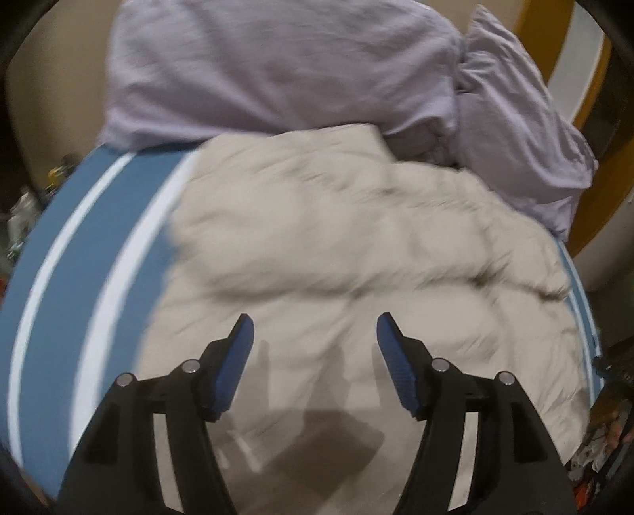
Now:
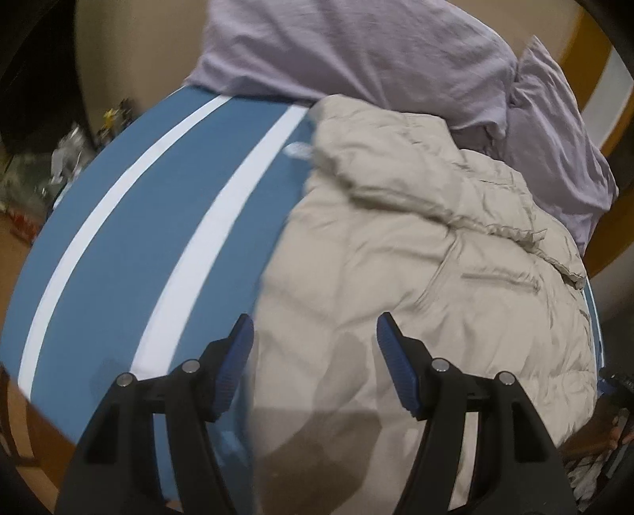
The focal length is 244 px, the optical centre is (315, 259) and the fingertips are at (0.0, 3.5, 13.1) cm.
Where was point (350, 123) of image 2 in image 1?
[219, 178]
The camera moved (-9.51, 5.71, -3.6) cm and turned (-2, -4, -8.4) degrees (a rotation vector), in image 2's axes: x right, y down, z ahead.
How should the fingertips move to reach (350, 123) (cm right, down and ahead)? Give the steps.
Match in image 1: (219, 178)
Lens distortion: too large to triangulate
Estimated depth ≈ 22.6 cm
Right of the camera ≈ 3.6 cm
Down from the camera ≈ -14.3 cm
From the fingertips = (right, down, depth) - fingertips = (3.6, -14.3, 22.6) - (0.0, 3.5, 13.1) = (3.6, -17.8, 9.5) cm
Is that point where the fingertips would close? no
